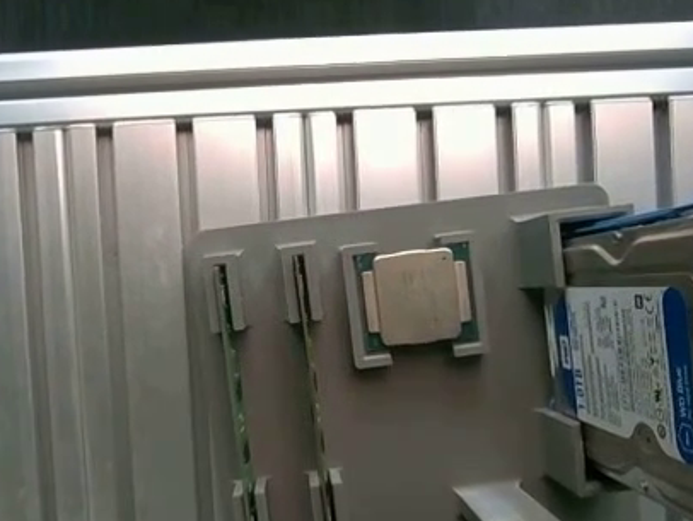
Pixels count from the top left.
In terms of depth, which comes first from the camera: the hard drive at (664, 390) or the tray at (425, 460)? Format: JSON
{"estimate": "hard drive"}

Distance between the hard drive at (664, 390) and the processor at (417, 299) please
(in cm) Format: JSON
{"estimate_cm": 11.5}

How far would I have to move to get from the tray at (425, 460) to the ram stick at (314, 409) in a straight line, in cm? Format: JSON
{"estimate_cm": 6.2}

